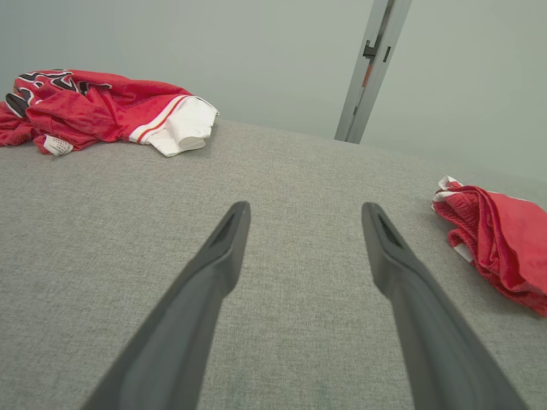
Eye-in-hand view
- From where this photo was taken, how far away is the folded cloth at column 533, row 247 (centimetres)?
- 22.3 cm.
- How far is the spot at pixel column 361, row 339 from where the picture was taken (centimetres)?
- 18.7 cm.
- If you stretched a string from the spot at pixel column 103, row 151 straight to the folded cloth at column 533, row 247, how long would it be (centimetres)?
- 43.6 cm.
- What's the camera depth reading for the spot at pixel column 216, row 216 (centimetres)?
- 25.4 cm.
